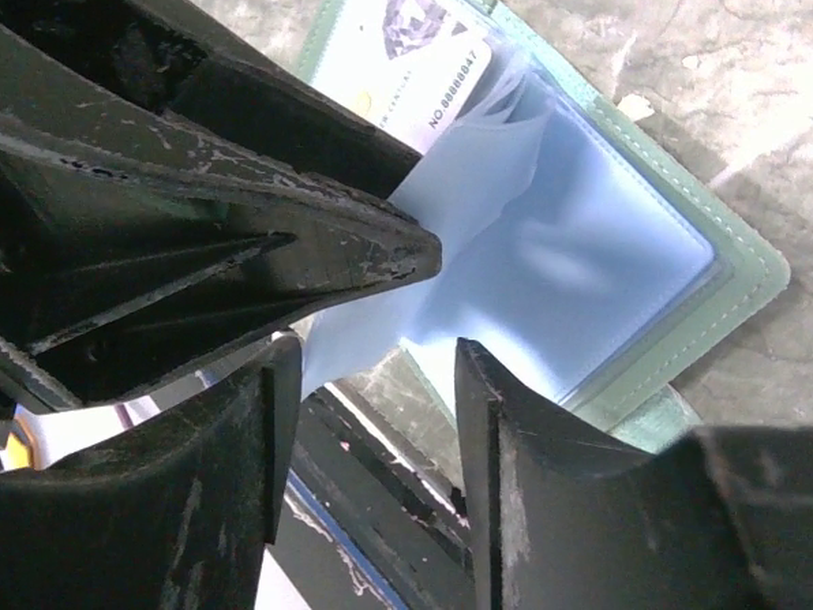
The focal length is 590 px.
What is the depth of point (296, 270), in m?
0.12
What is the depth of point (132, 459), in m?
0.07
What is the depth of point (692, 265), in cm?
13.5
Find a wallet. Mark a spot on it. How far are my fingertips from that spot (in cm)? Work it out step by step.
Where the fingertips would meet: pixel (377, 354), depth ≈ 14.9 cm
Wallet: pixel (609, 269), depth ≈ 14.7 cm
Forward = object depth - fingertip depth = 14.7 - 14.9 = -0.2 cm
Right of the fingertips ≈ 5.7 cm
Down from the fingertips ≈ -2.1 cm
Straight-line distance = sqrt(forward^2 + right^2 + down^2) = sqrt((-0.2)^2 + 5.7^2 + (-2.1)^2) = 6.1 cm
